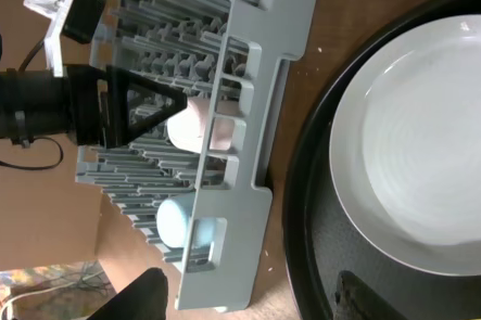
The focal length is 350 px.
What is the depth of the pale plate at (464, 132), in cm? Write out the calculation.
Actual span: about 18.0 cm
Opposite edges: (464, 16), (464, 274)
Span in pixels = 274 - 16 = 258 px
Distance from the camera = focal length * actual span / span in pixels = 350 * 18.0 / 258 = 24.4 cm
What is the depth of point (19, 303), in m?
2.159
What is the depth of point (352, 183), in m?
0.322
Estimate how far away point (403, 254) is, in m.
0.276
